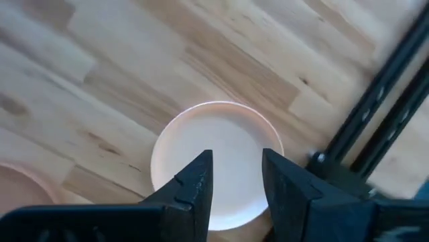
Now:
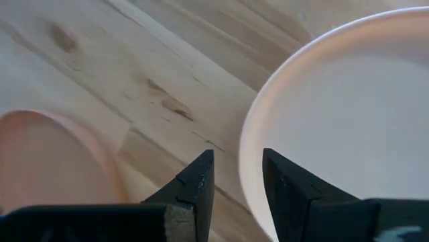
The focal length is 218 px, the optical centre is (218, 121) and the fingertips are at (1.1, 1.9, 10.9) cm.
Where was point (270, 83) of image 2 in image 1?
[164, 132]
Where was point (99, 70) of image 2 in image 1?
[47, 128]
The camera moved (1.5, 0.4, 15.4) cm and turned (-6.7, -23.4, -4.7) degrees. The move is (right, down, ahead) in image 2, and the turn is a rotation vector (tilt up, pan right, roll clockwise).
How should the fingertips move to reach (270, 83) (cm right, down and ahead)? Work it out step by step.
Match in image 1: (164, 132)
Lens distortion: small
With the camera's turn undone = (164, 132) rotated by (6.7, 23.4, 4.7) degrees = (255, 105)
Shift in y = 105 - 83 = 22 px
Pixels from centre = 105 - 121 = -16 px
Depth = (focal length × move down - pixels from centre × move ahead) / shift = (218 × 0.4 - (-16) × 15.4) / 22 = (87.2 - (-246.4)) / 22 = 333.6 / 22 = 15.2 cm
Right of the camera = (x - centre x) × depth / focal length = (270 - 218) × 15.2 / 218 = 3.6 cm
Down from the camera = (y - centre y) × depth / focal length = (83 - 121) × 15.2 / 218 = -2.6 cm
Offset = (right, down, depth) - fingertips = (3.6, -2.6, 15.2) - (1.1, 1.9, 10.9) = (2.5, -4.5, 4.3) cm
Between the fingers? no
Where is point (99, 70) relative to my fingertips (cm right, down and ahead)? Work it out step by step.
Match in image 1: (47, 128)
Lens distortion: small
With the camera's turn undone = (47, 128) rotated by (6.7, 23.4, 4.7) degrees = (161, 95)
Shift in x = 161 - 99 = 62 px
Pixels from centre = 161 - 218 = -57 px
Depth = (focal length × move right - pixels from centre × move ahead) / shift = (218 × 1.5 - (-57) × 15.4) / 62 = (327 - (-877.8)) / 62 = 1204.8 / 62 = 19.4 cm
Right of the camera = (x - centre x) × depth / focal length = (99 - 218) × 19.4 / 218 = -10.6 cm
Down from the camera = (y - centre y) × depth / focal length = (70 - 121) × 19.4 / 218 = -4.5 cm
Offset = (right, down, depth) - fingertips = (-10.6, -4.5, 19.4) - (1.1, 1.9, 10.9) = (-11.7, -6.4, 8.5) cm
Between the fingers? no
